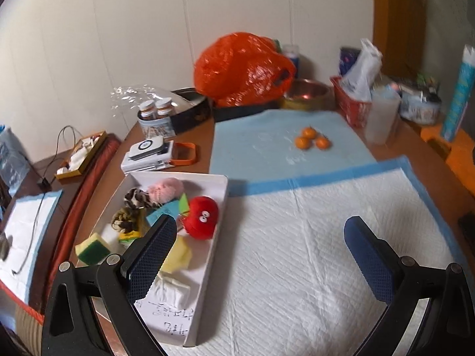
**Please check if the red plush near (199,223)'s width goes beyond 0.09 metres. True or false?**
False

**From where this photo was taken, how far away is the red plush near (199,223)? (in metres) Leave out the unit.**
0.279

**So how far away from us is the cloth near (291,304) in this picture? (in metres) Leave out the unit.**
0.228

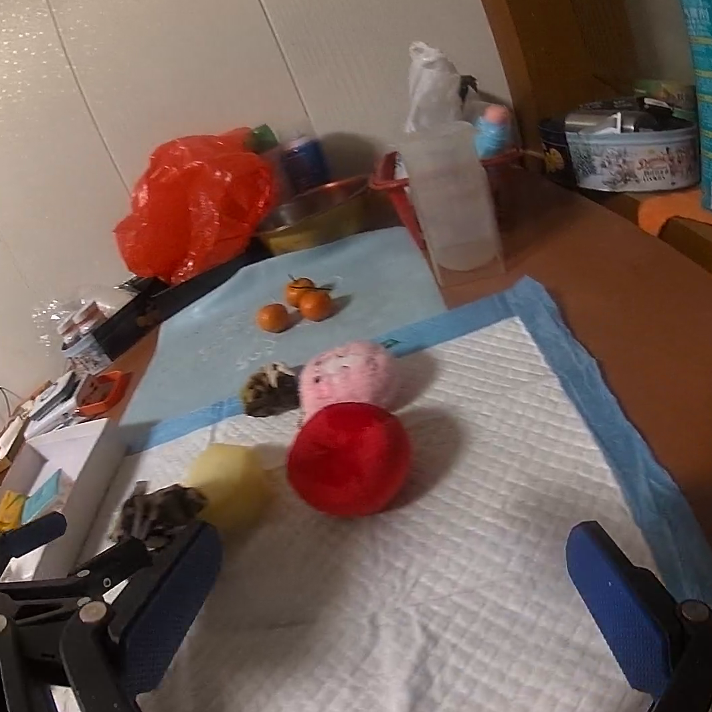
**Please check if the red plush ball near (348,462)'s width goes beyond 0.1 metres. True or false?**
False

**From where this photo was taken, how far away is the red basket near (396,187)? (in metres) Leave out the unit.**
0.404

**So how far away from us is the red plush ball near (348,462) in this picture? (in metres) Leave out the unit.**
0.214

